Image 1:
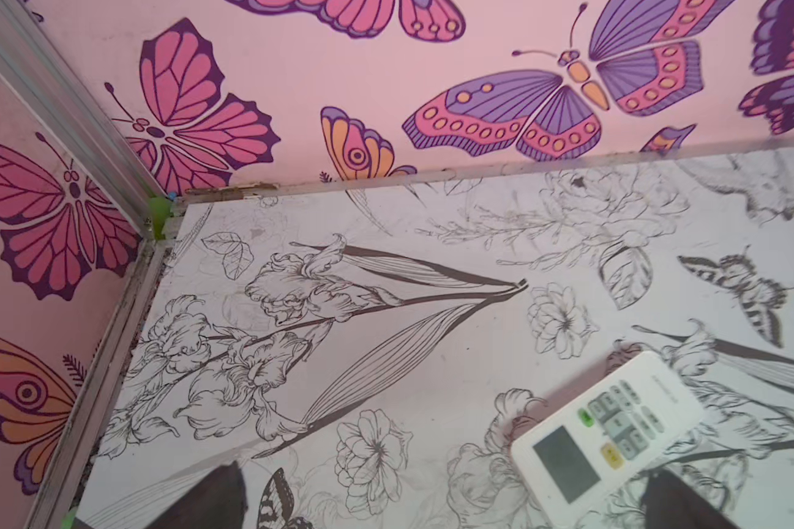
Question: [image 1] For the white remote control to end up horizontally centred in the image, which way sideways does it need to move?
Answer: Left

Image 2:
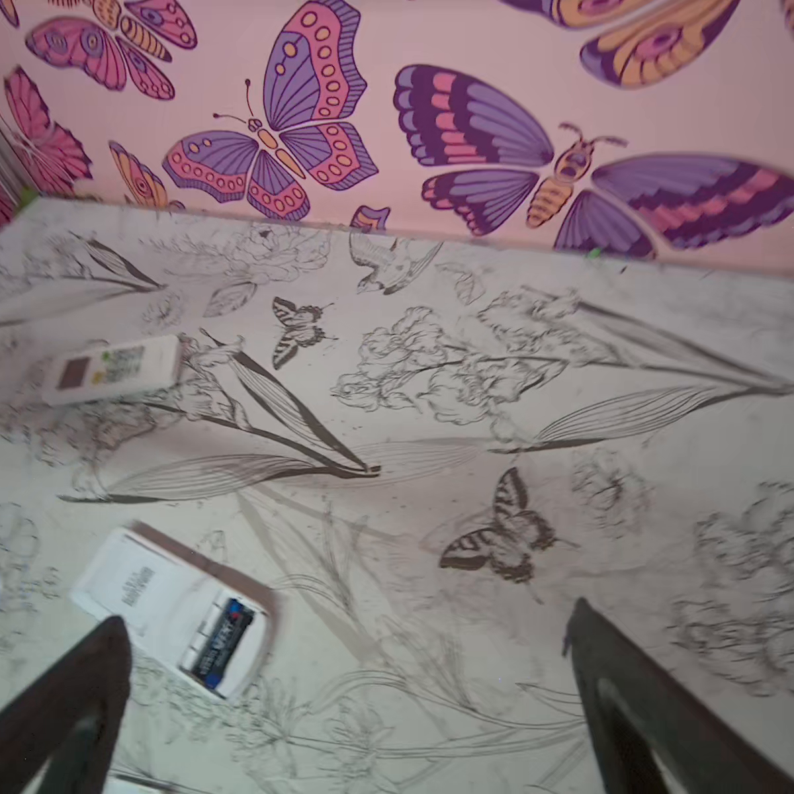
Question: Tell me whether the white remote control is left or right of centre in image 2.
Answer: Left

